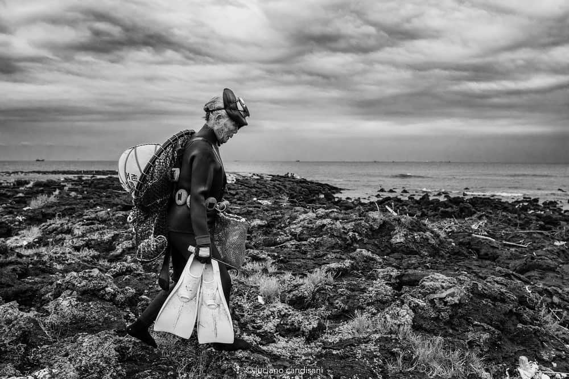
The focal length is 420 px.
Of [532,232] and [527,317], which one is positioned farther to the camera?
[532,232]

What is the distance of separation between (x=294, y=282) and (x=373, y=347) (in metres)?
2.01

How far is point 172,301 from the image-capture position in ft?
12.6

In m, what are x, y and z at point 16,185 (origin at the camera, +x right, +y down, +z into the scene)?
(-16.07, -0.22, 25.09)

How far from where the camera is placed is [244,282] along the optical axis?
6.40 meters

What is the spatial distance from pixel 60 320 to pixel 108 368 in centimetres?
111

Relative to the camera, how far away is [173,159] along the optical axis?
3.89 metres

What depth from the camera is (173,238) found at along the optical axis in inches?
158

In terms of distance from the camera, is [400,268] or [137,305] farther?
[400,268]

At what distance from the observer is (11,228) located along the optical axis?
1078 cm

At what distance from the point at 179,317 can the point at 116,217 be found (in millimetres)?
8545

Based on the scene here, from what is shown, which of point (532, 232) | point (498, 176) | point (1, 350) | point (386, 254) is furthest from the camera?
point (498, 176)

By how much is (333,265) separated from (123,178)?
13.1 feet

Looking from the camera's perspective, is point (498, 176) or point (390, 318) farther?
point (498, 176)

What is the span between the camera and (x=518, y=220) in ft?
55.9

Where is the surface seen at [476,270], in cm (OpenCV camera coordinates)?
(342, 145, 745)

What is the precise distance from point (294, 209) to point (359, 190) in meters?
28.5

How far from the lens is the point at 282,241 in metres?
9.38

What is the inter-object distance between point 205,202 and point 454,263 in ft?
19.5

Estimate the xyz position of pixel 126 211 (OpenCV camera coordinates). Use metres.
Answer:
(-4.69, 0.65, 12.42)

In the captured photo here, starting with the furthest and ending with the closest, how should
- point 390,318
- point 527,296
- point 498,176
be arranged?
point 498,176
point 527,296
point 390,318

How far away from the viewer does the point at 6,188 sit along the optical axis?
22.8m

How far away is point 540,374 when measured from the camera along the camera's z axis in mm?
4238
